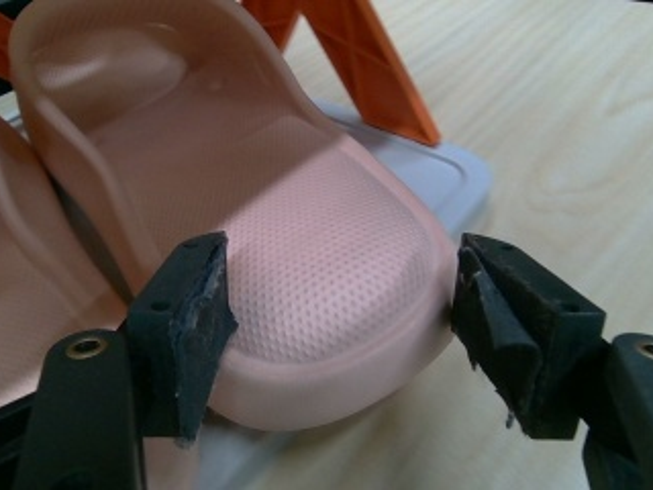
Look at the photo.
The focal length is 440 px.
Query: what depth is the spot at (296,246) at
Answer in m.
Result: Looks like 0.102 metres.
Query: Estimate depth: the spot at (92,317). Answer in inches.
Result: Somewhere near 3.9 inches.
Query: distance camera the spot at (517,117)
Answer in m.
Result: 0.223 metres.
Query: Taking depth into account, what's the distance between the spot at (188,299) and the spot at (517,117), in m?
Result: That's roughly 0.204 metres.
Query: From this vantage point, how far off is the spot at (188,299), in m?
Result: About 0.074 metres from the camera.
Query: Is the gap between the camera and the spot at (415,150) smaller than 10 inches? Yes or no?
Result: Yes
